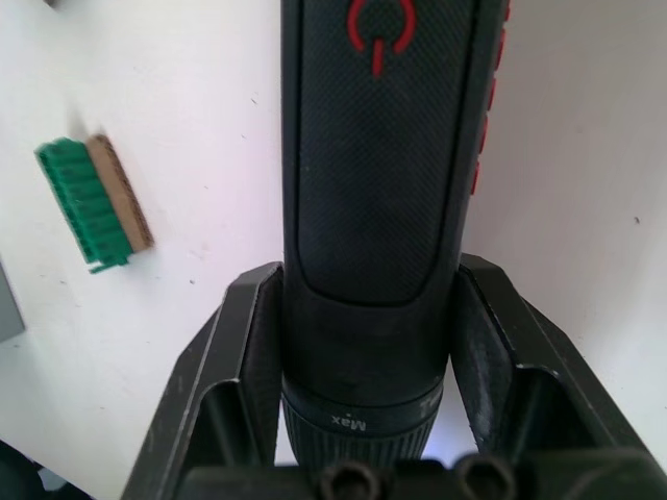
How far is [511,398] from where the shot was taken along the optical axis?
0.062 metres

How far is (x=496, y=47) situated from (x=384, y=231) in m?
0.032

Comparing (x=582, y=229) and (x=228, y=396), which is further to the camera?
(x=582, y=229)

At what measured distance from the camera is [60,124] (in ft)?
0.507

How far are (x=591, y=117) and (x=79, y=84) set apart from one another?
6.22 inches

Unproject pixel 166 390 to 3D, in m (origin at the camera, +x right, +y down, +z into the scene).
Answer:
(-0.025, 0.022, 0.061)

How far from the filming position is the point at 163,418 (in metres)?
0.058

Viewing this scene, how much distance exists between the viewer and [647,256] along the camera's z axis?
0.082 metres

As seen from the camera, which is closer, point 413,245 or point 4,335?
point 413,245

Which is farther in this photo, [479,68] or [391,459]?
[391,459]

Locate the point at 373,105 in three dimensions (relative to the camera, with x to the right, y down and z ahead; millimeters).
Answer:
(6, -21, 60)

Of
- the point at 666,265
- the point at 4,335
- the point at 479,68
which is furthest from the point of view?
the point at 4,335

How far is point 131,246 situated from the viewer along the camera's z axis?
0.483ft

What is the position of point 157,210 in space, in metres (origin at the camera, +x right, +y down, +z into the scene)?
(-0.062, -0.013, 0.144)

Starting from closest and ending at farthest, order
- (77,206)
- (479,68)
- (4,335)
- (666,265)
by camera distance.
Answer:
(479,68)
(666,265)
(77,206)
(4,335)

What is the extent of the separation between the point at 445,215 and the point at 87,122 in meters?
0.140

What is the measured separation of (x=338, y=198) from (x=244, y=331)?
0.027m

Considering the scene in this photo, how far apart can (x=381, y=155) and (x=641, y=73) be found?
5.2 centimetres

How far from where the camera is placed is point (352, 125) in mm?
62

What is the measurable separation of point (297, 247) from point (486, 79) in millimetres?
41

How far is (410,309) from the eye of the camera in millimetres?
73

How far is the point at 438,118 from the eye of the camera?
0.201 ft

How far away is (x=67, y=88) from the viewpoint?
147mm
